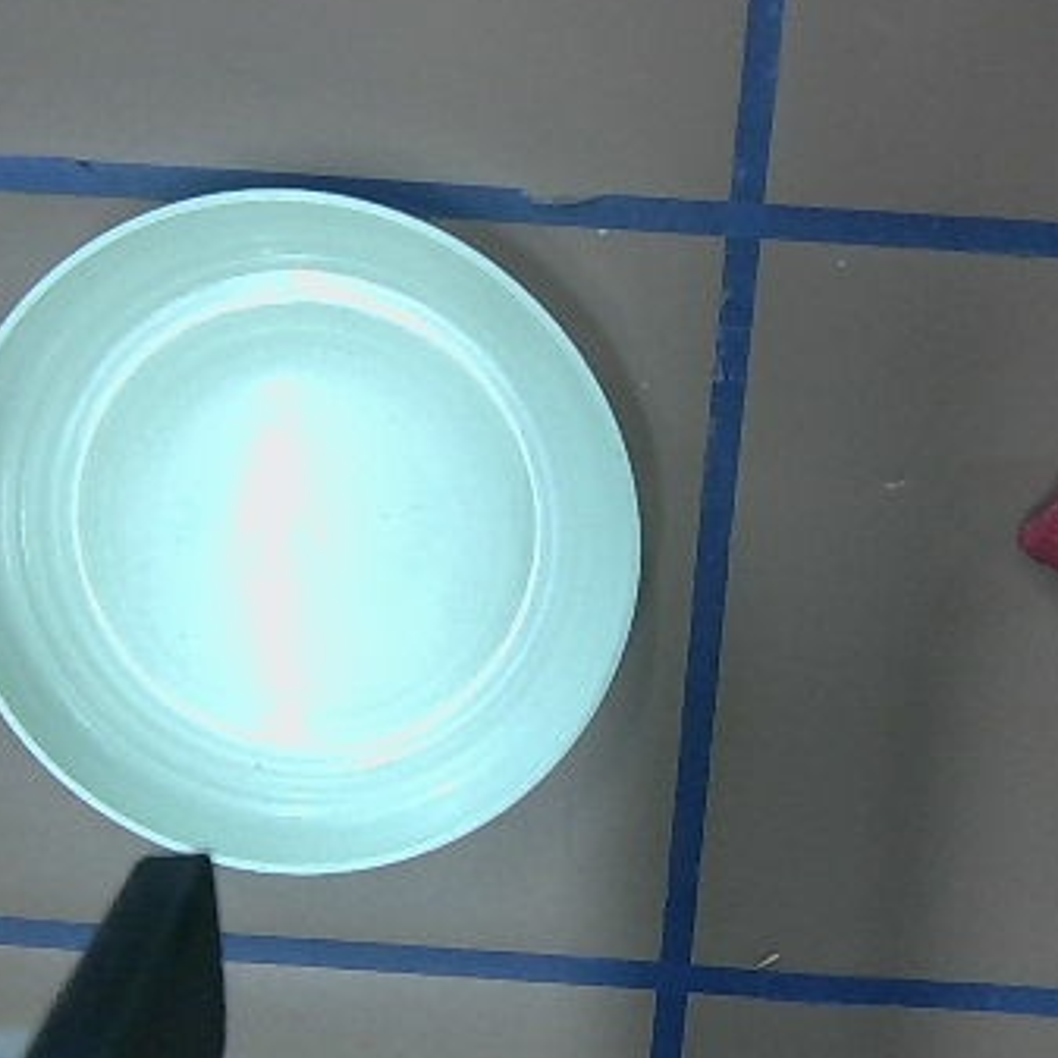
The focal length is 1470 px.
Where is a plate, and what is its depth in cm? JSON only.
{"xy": [293, 507], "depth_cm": 43.2}
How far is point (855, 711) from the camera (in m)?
0.448
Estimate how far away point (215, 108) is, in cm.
41.5
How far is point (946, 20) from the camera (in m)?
0.405
